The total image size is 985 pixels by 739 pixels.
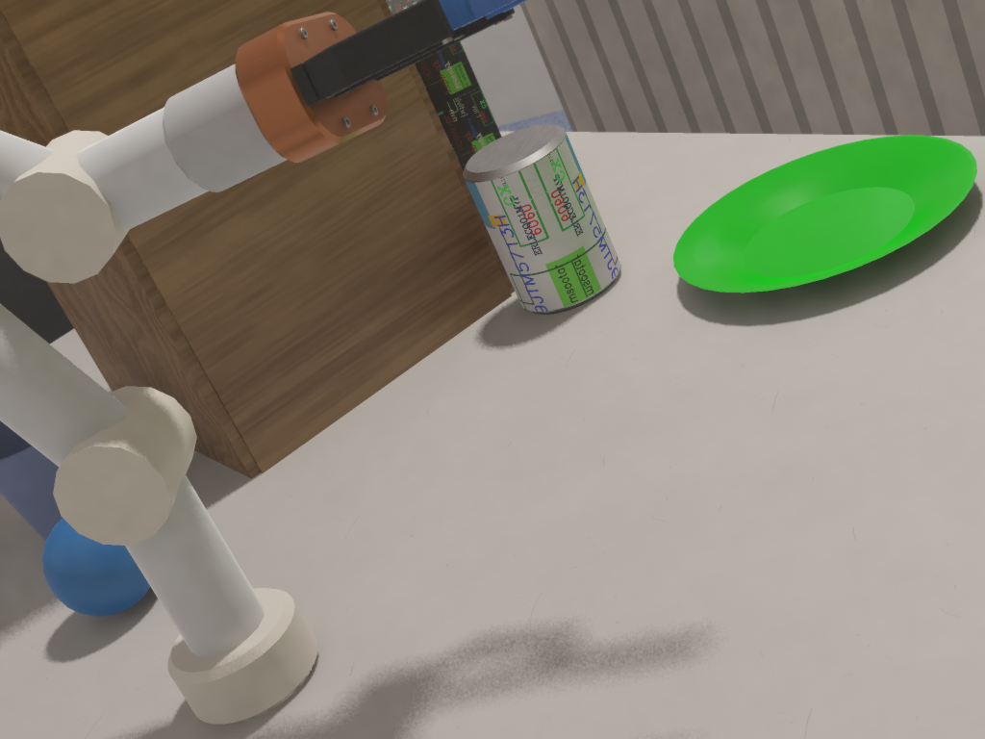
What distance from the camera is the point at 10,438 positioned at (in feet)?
3.464

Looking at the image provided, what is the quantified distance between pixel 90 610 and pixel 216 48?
348 millimetres

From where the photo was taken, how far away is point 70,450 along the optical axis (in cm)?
70.5

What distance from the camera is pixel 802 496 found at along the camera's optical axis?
0.732 meters

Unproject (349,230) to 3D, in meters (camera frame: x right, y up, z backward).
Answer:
(-0.094, 0.092, -1.012)

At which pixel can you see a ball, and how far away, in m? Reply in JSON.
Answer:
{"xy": [90, 573], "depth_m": 0.876}

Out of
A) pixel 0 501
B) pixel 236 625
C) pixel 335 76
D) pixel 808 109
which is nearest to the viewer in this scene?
pixel 335 76

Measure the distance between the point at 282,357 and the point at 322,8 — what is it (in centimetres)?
22.6

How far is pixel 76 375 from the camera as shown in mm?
710

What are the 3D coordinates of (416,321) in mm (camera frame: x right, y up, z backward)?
(-52, 33, -1051)

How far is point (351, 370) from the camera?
102.9cm

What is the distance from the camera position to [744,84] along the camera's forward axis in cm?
150.5

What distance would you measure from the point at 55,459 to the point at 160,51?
0.315m

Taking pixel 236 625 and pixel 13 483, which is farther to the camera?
pixel 13 483

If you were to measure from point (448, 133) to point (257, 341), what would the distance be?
11.94 inches

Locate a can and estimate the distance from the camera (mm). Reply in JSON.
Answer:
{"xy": [543, 219], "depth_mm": 996}

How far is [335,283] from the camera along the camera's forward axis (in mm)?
1012

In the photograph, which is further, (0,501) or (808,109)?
(808,109)

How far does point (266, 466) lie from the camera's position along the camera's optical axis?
1.004m
